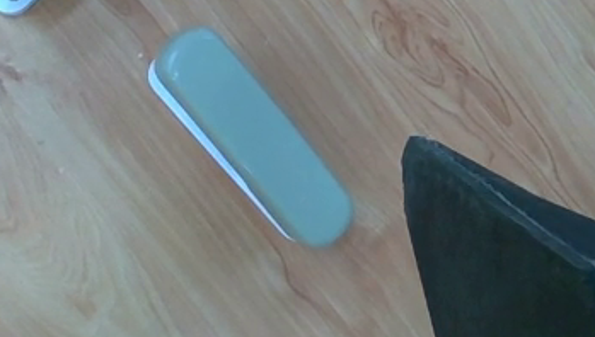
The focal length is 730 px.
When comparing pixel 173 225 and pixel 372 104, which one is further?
pixel 372 104

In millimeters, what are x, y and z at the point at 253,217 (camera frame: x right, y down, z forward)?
(-21, 21, 335)

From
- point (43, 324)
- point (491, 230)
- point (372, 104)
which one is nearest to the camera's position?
point (491, 230)

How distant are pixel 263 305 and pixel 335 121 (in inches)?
3.50

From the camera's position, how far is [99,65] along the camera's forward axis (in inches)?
12.62

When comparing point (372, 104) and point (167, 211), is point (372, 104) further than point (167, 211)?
Yes

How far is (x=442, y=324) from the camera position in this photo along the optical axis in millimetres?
136

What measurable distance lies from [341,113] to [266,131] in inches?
2.62

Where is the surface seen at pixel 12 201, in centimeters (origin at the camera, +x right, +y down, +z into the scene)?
(-12.4, 1.5, 31.1)

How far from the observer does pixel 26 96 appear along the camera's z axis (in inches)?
12.32

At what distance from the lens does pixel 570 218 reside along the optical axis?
0.11 meters

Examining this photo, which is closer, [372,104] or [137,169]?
[137,169]

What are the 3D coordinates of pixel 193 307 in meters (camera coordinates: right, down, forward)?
(-0.047, 0.060, 0.328)

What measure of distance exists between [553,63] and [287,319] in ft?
0.58

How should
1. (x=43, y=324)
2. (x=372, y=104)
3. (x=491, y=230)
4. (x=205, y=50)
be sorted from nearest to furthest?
(x=491, y=230), (x=205, y=50), (x=43, y=324), (x=372, y=104)

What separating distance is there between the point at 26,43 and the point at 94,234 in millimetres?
91

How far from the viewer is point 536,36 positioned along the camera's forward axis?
369mm

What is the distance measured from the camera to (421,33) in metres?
0.36

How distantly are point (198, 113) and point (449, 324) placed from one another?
168 millimetres

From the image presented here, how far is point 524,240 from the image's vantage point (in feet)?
0.34

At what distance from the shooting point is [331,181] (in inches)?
11.87

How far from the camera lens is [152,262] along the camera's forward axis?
32.4cm

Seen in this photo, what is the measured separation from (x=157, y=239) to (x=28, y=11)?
119 millimetres
